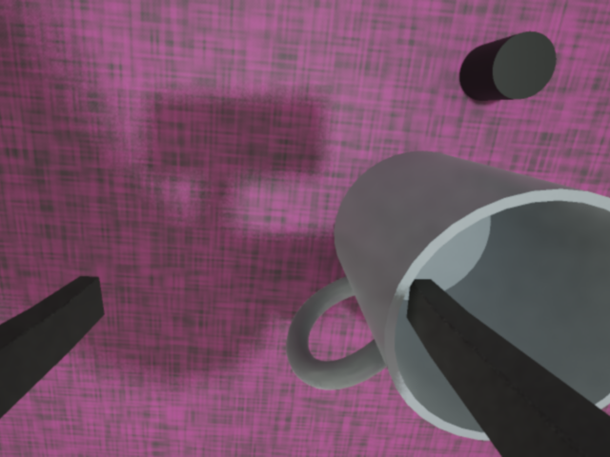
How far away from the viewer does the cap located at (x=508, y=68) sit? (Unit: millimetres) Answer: About 156 millimetres.
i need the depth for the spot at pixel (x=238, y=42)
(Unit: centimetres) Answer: About 17.0 centimetres.
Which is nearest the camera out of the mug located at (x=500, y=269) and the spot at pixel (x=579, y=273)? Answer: The spot at pixel (x=579, y=273).
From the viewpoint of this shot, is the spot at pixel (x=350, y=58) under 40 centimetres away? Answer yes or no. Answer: Yes.
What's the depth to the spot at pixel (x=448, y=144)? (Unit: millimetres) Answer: About 193 millimetres.
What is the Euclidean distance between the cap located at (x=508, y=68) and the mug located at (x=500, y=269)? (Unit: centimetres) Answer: About 9.2 centimetres.
